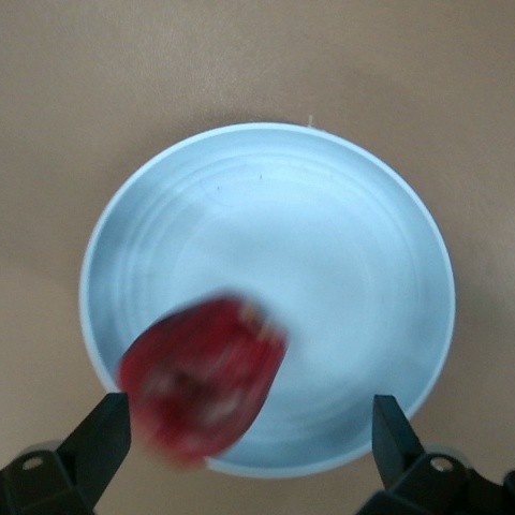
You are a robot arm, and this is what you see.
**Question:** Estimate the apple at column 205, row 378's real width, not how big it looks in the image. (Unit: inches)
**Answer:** 3.0 inches.

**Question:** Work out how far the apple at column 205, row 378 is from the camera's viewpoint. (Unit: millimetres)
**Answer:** 184 millimetres.

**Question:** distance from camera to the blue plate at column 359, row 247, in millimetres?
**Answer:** 235 millimetres.

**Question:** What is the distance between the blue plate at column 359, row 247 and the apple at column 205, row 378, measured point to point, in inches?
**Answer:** 4.4 inches.

